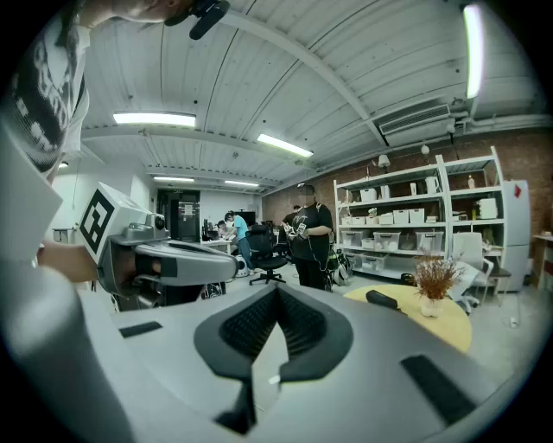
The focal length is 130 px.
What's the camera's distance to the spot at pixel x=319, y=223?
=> about 132.8cm
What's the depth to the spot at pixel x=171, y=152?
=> about 243.0cm
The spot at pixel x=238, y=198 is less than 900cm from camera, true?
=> yes
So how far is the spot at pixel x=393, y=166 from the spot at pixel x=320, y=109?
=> about 185.3cm
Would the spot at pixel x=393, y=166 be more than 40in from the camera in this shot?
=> yes
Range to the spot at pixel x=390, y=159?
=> about 204.8cm
